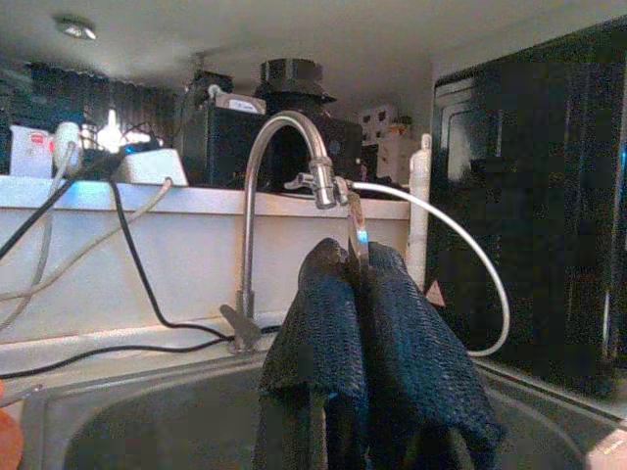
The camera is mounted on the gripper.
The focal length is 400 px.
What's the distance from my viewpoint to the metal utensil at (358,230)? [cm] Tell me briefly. The metal utensil at (358,230) lies at roughly 9.0 centimetres from the camera.
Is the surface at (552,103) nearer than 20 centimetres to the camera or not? Nope.
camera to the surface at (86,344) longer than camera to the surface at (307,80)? Nope.
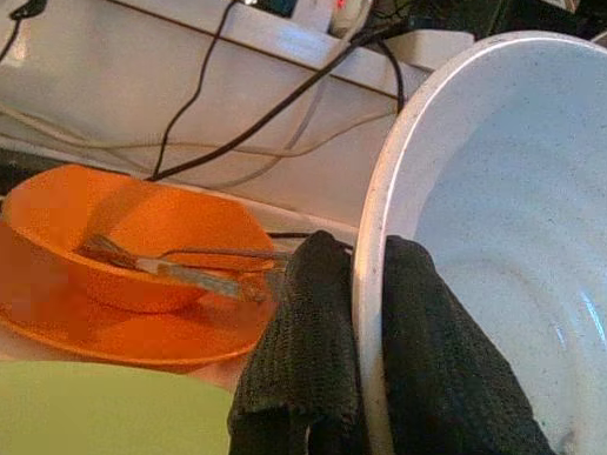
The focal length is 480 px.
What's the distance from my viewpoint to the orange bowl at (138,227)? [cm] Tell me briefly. The orange bowl at (138,227) lies at roughly 42.5 centimetres from the camera.
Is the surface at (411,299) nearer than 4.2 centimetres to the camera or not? Nope.
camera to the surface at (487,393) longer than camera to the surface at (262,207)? Nope.
